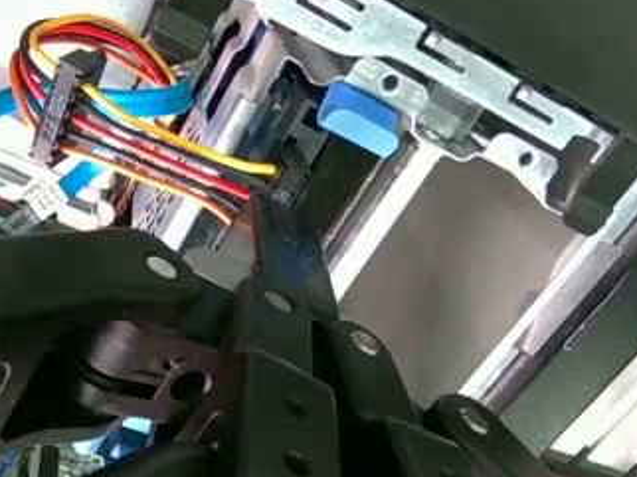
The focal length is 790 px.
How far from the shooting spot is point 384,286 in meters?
0.297

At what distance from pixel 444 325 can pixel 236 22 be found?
11.1 cm

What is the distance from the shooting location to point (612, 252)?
0.179 metres

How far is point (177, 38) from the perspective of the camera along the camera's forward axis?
139 mm

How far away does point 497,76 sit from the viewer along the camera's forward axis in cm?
15.4

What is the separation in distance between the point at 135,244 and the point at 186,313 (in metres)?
0.013

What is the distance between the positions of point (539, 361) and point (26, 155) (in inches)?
8.61

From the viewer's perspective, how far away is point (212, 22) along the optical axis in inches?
5.48

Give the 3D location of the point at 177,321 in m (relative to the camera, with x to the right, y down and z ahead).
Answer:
(-0.020, 0.012, 0.111)

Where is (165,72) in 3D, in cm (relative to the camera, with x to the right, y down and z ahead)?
(-4.0, -4.3, 20.6)

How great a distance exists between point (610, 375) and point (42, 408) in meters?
0.136

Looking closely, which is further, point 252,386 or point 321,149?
point 321,149

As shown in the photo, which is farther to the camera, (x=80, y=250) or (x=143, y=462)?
(x=80, y=250)

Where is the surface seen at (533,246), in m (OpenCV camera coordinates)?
(0.058, 0.003, 0.223)

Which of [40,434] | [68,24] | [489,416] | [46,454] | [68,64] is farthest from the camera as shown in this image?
[46,454]

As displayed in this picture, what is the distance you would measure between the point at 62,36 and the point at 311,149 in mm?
63

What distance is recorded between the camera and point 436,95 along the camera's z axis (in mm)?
170

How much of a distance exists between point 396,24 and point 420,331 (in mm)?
137

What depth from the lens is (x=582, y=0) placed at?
0.146 m

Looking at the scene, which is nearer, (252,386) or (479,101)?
(252,386)

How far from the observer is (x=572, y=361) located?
0.185 metres

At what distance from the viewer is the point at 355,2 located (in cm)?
14.2

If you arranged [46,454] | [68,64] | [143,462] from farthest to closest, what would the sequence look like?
[46,454], [68,64], [143,462]
